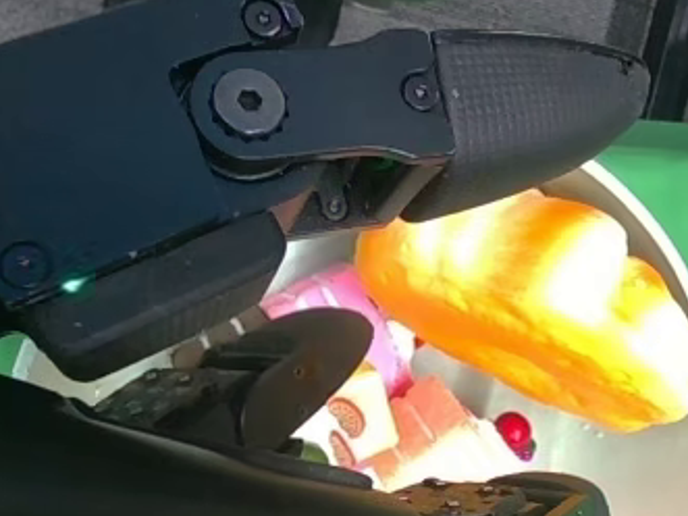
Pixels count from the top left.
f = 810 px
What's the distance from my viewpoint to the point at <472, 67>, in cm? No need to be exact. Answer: 11cm.
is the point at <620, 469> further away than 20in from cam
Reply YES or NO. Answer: NO.
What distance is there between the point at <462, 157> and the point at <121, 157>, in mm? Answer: 44mm.
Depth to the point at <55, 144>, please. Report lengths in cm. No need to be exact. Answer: 9cm.
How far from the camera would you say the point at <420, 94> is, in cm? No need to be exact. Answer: 11cm.
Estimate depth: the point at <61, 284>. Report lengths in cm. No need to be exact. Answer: 9cm.
